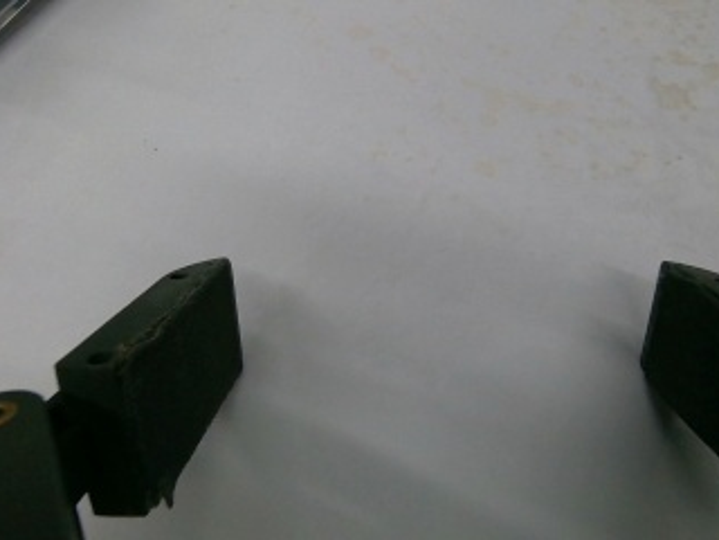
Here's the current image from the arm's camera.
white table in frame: true
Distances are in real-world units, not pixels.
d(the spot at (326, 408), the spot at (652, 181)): 9.6cm
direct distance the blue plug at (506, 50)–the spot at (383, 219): not visible
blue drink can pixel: not in this picture
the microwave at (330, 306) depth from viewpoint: not in view
